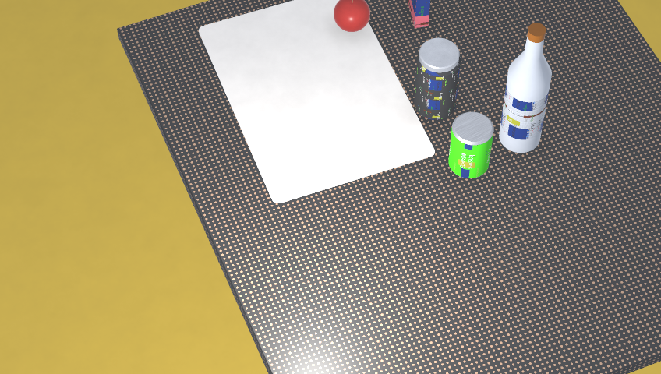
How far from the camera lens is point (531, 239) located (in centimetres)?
282.7

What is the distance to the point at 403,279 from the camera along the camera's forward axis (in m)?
2.78

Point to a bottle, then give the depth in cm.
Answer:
(526,95), 279.9 cm

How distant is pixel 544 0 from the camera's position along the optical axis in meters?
3.15

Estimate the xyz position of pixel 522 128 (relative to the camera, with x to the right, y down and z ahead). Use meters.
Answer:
(0.345, -0.106, 2.876)

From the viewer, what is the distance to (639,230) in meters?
2.84

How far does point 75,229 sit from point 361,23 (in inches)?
36.34

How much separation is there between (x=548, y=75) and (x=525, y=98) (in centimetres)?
5.7

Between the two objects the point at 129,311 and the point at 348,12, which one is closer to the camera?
the point at 348,12

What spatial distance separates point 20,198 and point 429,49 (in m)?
1.20

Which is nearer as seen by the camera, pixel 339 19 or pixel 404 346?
pixel 404 346

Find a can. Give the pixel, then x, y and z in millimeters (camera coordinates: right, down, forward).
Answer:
(471, 145), at (247, -73, 2816)

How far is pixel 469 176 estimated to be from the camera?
2893 millimetres

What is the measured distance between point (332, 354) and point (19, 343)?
1.00 m

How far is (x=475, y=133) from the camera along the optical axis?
9.265 feet

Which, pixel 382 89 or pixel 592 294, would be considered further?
pixel 382 89

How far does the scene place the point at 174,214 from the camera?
11.886 ft

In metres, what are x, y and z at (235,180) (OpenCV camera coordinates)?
(-0.173, -0.012, 2.900)

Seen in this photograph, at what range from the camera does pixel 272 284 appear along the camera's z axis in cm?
277.3
